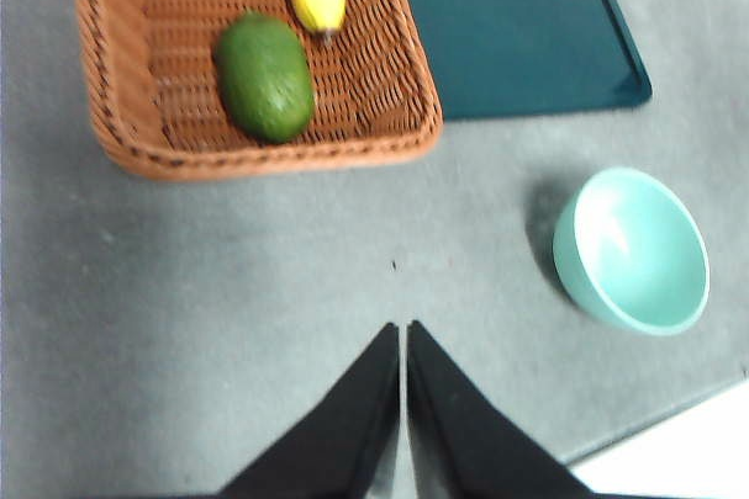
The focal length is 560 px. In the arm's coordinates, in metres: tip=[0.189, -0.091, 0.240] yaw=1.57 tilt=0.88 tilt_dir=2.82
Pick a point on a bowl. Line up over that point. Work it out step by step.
Bowl: at (629, 245)
Going straight down, the gripper lands at: (258, 427)
Offset right in the picture ≈ 0.288 m
Offset up in the picture ≈ 0.150 m
Picture right, in the arm's axes = (cos(yaw), sin(yaw)) = (cos(1.57), sin(1.57)) = (0.001, 1.000)
Picture up, in the arm's axes = (-sin(yaw), cos(yaw)) = (-1.000, 0.001)
Move = offset right × picture right + offset up × picture up = 0.288 × (0.001, 1.000) + 0.150 × (-1.000, 0.001) = (-0.150, 0.288) m
Goal = tip + move = (0.189, -0.091) + (-0.150, 0.288) = (0.039, 0.197) m
Length of the move = √((-0.150)² + 0.288²) = 0.325 m
Lined up before the move (within 0.02 m)? 0.325 ≥ 0.02, so no
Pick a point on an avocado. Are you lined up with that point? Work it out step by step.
Avocado: at (262, 58)
Going straight down, the gripper lands at: (258, 427)
Offset right in the picture ≈ -0.031 m
Offset up in the picture ≈ 0.189 m
Picture right, in the arm's axes = (cos(yaw), sin(yaw)) = (cos(1.57), sin(1.57)) = (0.001, 1.000)
Picture up, in the arm's axes = (-sin(yaw), cos(yaw)) = (-1.000, 0.001)
Move = offset right × picture right + offset up × picture up = -0.031 × (0.001, 1.000) + 0.189 × (-1.000, 0.001) = (-0.189, -0.031) m
Goal = tip + move = (0.189, -0.091) + (-0.189, -0.031) = (0.000, -0.122) m
Length of the move = √((-0.189)² + (-0.031)²) = 0.192 m
Lined up (within 0.02 m)? 0.192 ≥ 0.02, so no
